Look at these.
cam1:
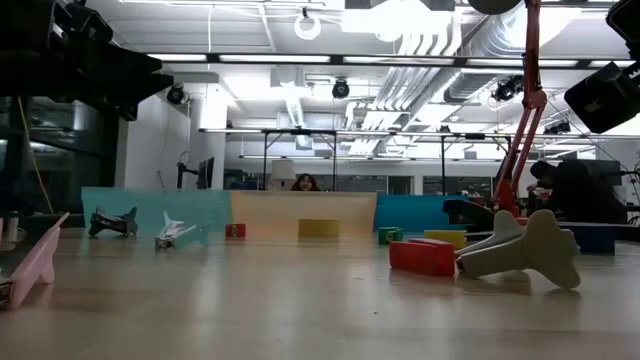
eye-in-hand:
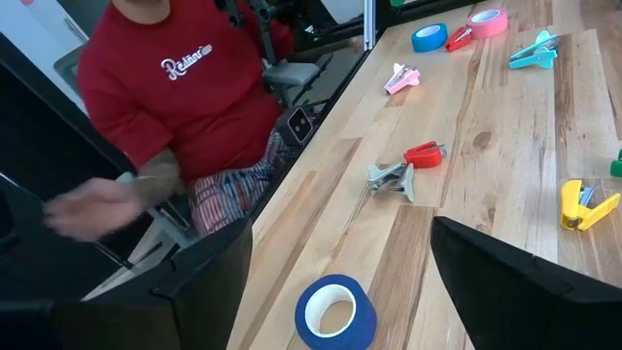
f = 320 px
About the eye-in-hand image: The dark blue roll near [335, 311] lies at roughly 27.2 centimeters from the camera.
